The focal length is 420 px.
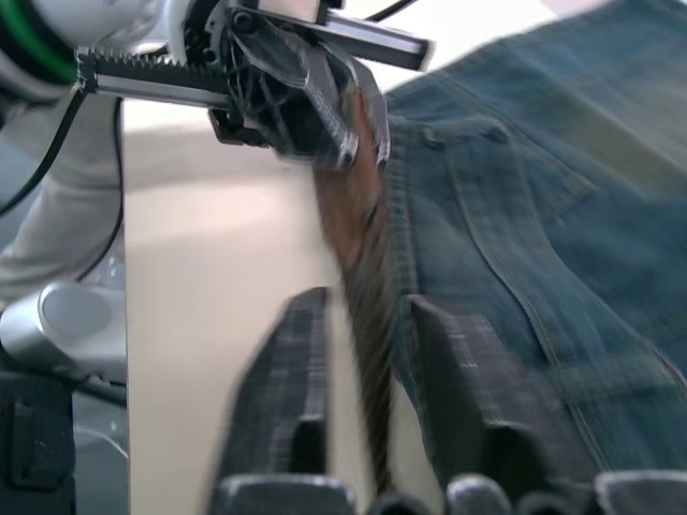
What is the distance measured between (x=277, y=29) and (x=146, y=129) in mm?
225

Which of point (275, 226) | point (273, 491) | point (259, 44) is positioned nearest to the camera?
point (273, 491)

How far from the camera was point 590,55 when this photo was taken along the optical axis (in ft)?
1.054

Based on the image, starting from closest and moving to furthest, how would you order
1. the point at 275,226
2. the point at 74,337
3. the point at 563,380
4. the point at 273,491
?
the point at 273,491
the point at 563,380
the point at 275,226
the point at 74,337

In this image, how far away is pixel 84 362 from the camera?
0.372 m

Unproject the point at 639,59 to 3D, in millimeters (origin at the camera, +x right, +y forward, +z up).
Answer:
(222, 315, 149)

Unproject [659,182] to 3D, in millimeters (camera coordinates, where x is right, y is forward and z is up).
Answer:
(183, 243, 43)

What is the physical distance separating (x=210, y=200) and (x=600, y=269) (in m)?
0.226

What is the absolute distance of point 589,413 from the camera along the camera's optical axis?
0.562ft

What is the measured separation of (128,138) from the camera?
0.307 m

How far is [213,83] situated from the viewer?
14.7cm

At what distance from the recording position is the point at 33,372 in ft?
1.235

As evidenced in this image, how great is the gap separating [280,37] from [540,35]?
0.302 metres

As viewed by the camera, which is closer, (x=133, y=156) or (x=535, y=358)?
(x=535, y=358)

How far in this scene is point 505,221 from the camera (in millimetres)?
234

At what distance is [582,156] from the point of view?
258mm

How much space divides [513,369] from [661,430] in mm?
149

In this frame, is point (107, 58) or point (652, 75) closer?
point (107, 58)

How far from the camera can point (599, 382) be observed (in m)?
0.177

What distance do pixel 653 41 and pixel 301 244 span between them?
0.323 metres

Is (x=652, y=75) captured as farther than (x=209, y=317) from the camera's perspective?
Yes

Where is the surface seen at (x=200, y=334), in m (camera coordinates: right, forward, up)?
(-0.075, 0.216, -0.040)

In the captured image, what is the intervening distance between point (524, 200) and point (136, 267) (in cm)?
22.6
